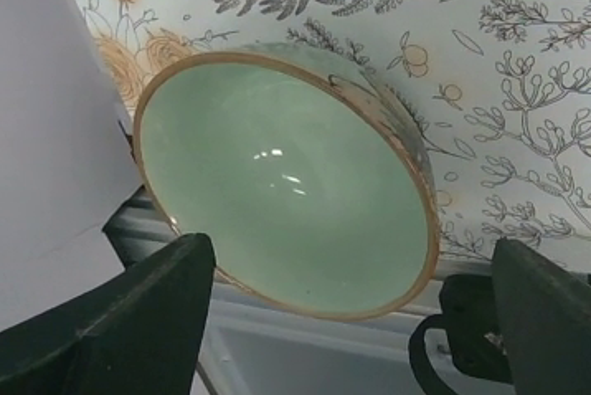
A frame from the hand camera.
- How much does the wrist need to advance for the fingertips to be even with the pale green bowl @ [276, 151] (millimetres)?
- Around 94 mm
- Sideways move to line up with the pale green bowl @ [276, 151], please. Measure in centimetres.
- Left 3.2 cm
